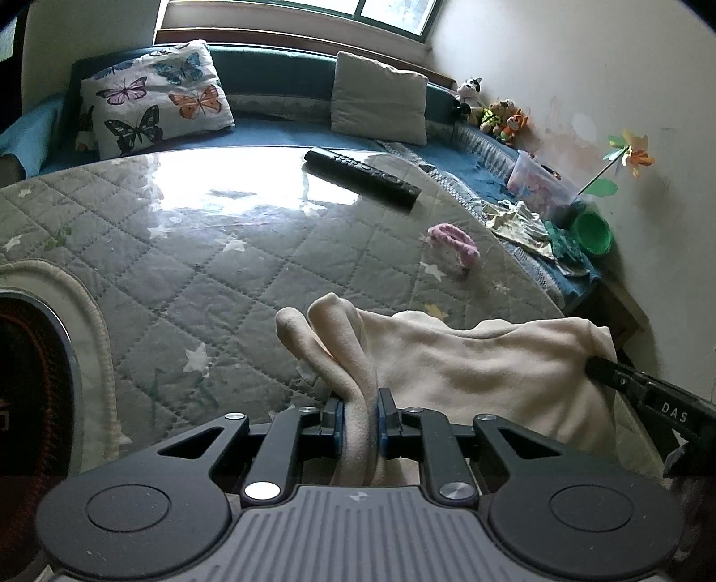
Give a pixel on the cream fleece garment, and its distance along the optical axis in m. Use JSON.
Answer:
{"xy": [483, 358], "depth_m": 0.219}

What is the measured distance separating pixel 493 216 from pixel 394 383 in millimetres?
1275

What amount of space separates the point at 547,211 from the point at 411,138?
837 mm

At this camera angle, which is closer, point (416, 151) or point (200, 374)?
point (200, 374)

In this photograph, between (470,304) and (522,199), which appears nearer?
(470,304)

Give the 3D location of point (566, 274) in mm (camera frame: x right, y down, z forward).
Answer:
(824, -161, 1144)

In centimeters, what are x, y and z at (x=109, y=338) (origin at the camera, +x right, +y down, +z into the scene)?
(-16.8, 1.6, 17.5)

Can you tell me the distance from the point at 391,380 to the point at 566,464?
127mm

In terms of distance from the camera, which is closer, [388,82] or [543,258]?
[543,258]

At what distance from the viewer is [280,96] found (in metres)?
1.37

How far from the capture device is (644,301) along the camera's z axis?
120.9 centimetres

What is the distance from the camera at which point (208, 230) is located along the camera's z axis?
0.885 ft

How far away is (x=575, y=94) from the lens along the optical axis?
1256mm

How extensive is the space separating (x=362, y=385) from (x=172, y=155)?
0.39 meters

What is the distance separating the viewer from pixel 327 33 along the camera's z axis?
170.1cm

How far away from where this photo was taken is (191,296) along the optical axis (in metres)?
0.22

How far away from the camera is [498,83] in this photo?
5.463 feet

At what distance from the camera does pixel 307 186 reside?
14.57 inches
